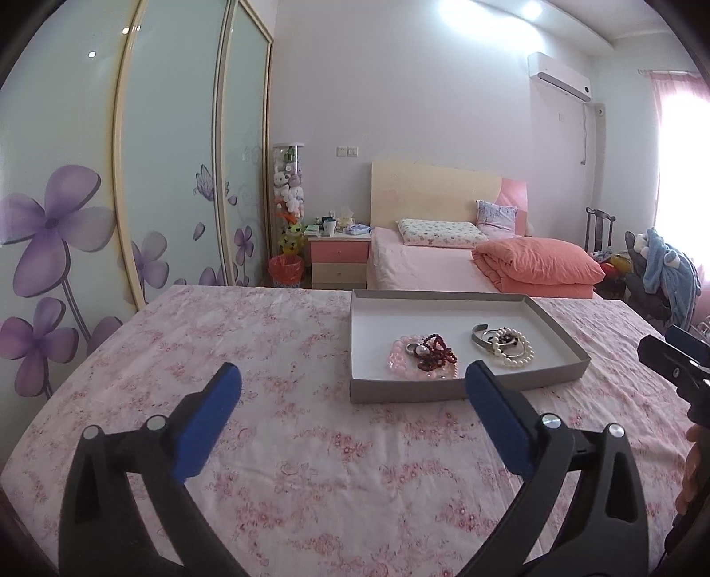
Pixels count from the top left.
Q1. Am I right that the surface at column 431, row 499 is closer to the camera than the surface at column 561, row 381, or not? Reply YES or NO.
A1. YES

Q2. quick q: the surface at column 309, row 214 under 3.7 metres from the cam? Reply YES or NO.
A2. YES

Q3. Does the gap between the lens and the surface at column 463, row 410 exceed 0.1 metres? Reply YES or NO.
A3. YES

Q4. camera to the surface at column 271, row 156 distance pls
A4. about 2.040 metres

